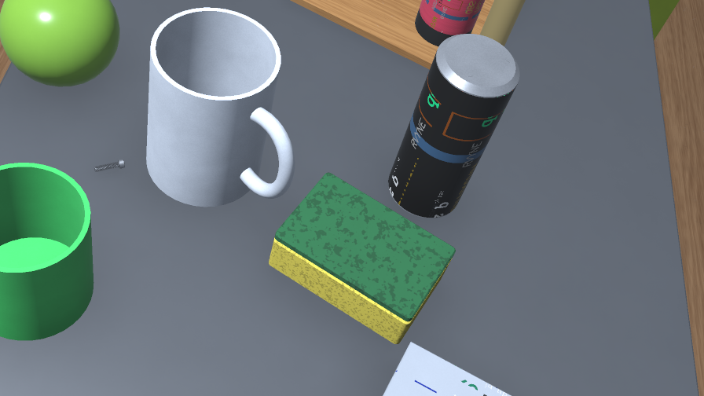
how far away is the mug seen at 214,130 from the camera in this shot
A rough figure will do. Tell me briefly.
Roughly 54 cm.
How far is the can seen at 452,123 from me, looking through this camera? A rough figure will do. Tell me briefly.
56 cm from the camera.
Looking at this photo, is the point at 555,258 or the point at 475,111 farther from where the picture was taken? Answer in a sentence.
The point at 555,258 sits farther back.
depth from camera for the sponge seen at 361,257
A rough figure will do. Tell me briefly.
Roughly 56 cm from the viewpoint.
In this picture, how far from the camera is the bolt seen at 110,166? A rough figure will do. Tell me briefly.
Around 61 cm.
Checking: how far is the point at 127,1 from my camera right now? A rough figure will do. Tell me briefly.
Around 71 cm.
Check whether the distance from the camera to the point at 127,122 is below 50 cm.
No
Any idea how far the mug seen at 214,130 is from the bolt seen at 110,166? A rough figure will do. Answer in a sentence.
It's about 10 cm.
